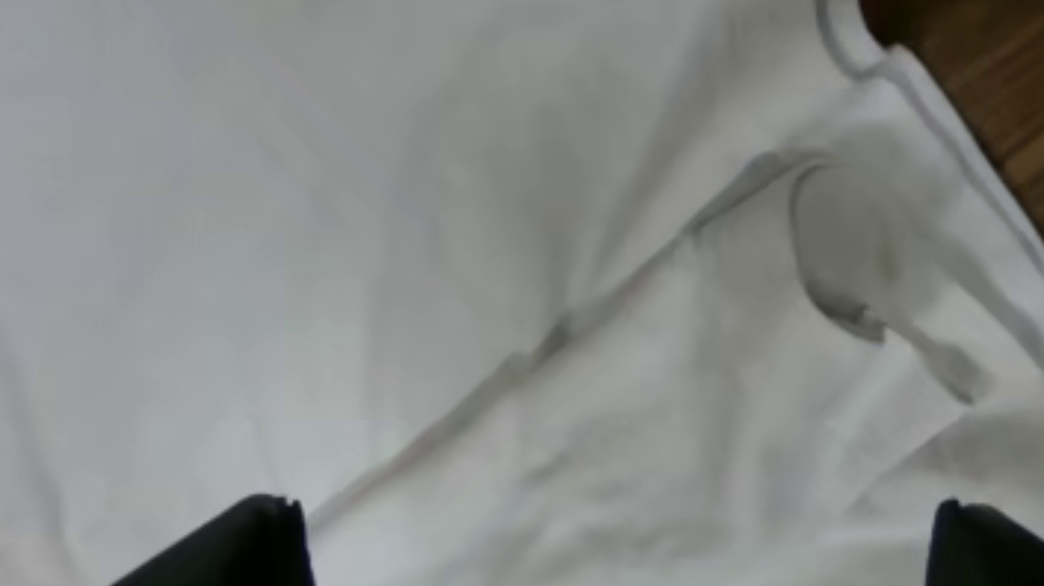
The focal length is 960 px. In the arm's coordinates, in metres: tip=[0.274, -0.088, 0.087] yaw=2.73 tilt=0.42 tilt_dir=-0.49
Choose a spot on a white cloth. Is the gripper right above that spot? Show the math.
White cloth: pixel (294, 7)
Going straight down, the gripper lands at: (840, 192)
Error right in the image ≈ -0.128 m
Error up in the image ≈ 0.023 m
Image right, in the arm's axes = (cos(yaw), sin(yaw)) = (cos(2.73), sin(2.73)) = (-0.916, 0.400)
Image up, in the arm's axes = (-sin(yaw), cos(yaw)) = (-0.400, -0.916)
Move = error right × image right + error up × image up = -0.128 × (-0.916, 0.400) + 0.023 × (-0.400, -0.916) = (0.108, -0.072) m
Goal = tip + move = (0.274, -0.088) + (0.108, -0.072) = (0.382, -0.160) m
Length of the move = √(0.108² + (-0.072)²) = 0.130 m
Lined up (within 0.02 m)? 0.130 ≥ 0.02, so no
